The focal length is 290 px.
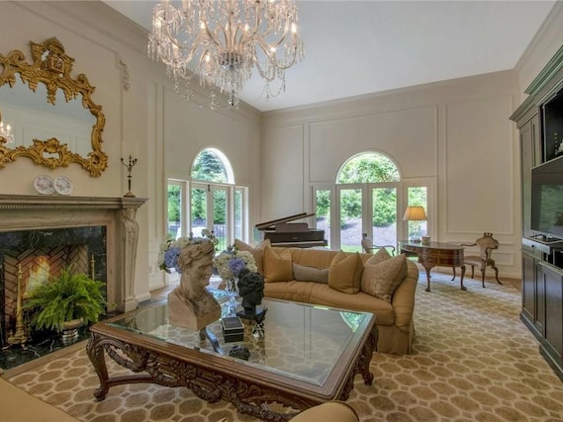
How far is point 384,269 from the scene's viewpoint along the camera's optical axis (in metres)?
2.90

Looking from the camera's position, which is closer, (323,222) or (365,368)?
(365,368)

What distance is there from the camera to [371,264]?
3.10 metres

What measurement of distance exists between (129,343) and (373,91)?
21.0ft

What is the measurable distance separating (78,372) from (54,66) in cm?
306

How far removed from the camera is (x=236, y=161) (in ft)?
22.2

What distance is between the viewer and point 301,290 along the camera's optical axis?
3.19 metres

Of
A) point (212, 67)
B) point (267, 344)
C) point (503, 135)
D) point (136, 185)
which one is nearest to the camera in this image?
point (267, 344)

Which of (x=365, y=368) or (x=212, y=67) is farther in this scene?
(x=212, y=67)

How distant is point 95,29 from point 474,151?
6.56 meters

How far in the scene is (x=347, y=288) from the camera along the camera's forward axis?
9.96 ft

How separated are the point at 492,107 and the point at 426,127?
1.11 meters

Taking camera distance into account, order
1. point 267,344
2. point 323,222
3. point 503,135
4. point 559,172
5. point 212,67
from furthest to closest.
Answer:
point 323,222, point 503,135, point 212,67, point 559,172, point 267,344

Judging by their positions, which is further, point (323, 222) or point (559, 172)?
point (323, 222)

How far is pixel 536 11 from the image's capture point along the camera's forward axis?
12.5 feet

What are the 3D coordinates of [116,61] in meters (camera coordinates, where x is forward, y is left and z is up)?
(3.65, 2.15, 1.94)

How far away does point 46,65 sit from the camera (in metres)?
2.93

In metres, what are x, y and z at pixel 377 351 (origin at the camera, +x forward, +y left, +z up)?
(2.73, -0.89, -1.31)

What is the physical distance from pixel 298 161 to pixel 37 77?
5357mm

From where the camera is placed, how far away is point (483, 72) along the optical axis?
18.2ft

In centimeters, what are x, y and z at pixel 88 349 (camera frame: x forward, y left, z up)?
(193, 133, -96)

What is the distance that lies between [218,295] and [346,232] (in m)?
4.77

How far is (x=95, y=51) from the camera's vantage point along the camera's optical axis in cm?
342
